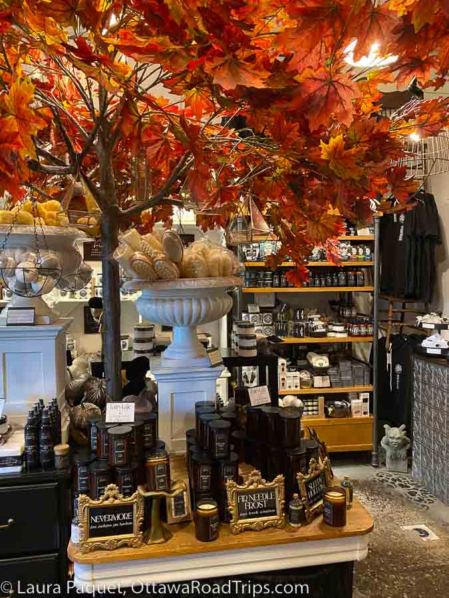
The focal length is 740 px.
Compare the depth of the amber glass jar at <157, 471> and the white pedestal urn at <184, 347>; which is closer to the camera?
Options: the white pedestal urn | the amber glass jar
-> the amber glass jar
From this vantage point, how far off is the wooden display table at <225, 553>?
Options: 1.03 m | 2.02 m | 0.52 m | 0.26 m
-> 2.02 m
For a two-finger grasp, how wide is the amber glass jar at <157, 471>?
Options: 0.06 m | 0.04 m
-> 0.06 m
